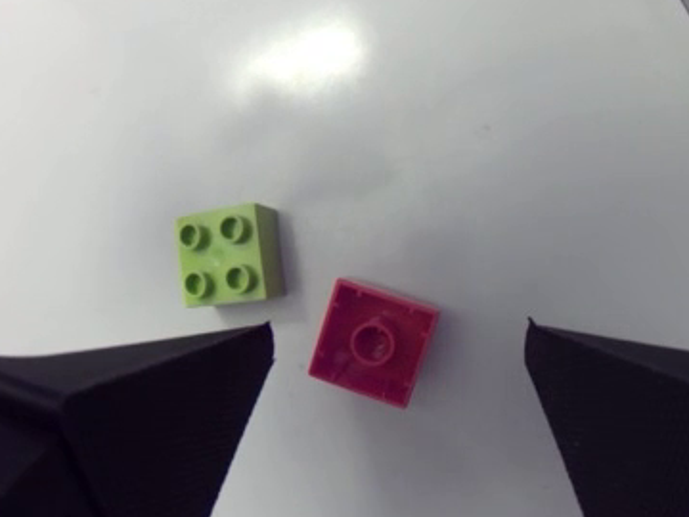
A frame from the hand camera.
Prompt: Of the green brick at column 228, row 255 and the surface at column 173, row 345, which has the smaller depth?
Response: The surface at column 173, row 345

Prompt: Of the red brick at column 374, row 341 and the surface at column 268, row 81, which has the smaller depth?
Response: The red brick at column 374, row 341

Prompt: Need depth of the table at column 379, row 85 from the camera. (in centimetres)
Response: Around 14.8 cm

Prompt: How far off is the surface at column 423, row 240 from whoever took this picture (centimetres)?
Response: Around 14.5 cm

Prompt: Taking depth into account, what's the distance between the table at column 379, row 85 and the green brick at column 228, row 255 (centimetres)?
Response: Around 8.0 cm

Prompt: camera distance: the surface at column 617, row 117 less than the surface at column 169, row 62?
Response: Yes

